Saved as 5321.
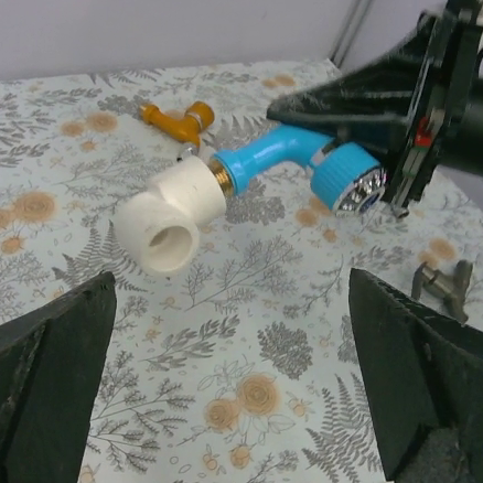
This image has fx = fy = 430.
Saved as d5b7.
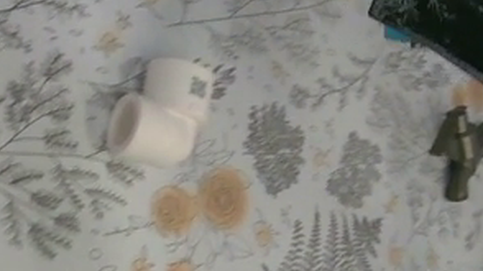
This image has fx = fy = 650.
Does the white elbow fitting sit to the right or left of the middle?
Left
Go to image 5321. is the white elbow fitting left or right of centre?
Left
